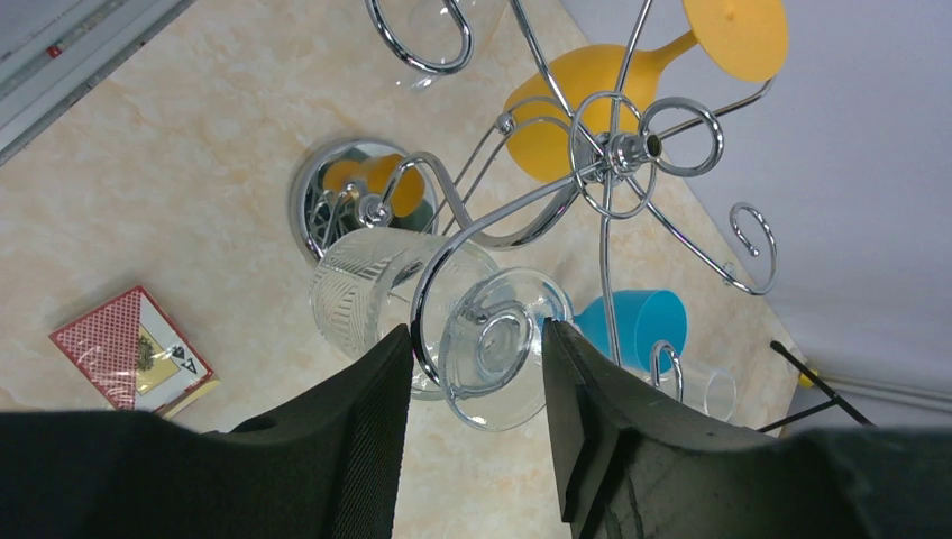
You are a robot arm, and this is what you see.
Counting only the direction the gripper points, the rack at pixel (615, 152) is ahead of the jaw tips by 8.9 cm.
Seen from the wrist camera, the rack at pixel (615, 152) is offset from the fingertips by 5.6 cm right.
